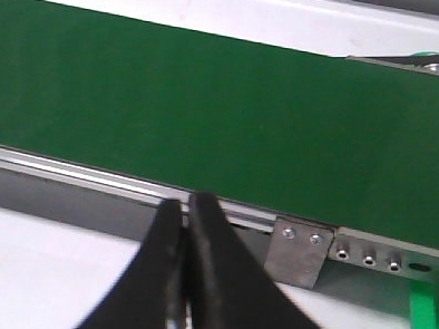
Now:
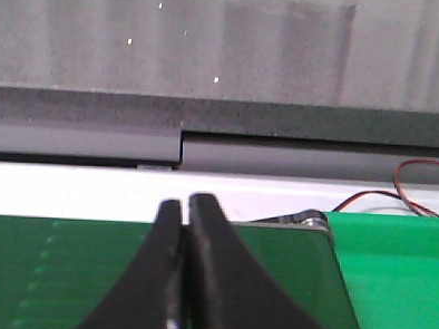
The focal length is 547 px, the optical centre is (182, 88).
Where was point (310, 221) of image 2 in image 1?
[434, 66]
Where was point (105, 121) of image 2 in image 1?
out of view
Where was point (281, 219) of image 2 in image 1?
[403, 59]
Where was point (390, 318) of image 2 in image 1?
out of view
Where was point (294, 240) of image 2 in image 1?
[413, 82]
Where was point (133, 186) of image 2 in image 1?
[250, 3]
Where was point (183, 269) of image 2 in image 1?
on the gripper
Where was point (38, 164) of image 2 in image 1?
out of view
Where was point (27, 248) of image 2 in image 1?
[158, 52]
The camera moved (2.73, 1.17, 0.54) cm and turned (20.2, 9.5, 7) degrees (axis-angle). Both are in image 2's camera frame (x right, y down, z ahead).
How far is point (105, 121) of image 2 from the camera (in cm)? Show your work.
In image 1: out of view, so can't triangulate
Depth by eye ≈ 56.4 cm
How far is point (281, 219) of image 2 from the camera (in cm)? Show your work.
In image 1: (403, 59)
Lens distortion: small
Without the rotation = (403, 59) rotated by (-20.2, -9.5, -7) degrees = (315, 232)
Disparity in x = 315 − 281 = 34 px
Pixels from centre = 315 − 182 = 133 px
Depth = (focal length × move right − pixels from centre × move ahead) ÷ disparity = (547 × 2.73 − 133 × 0.54) ÷ 34 = (1493.31 − 71.82) ÷ 34 = 1421.49 ÷ 34 = 41.8 cm
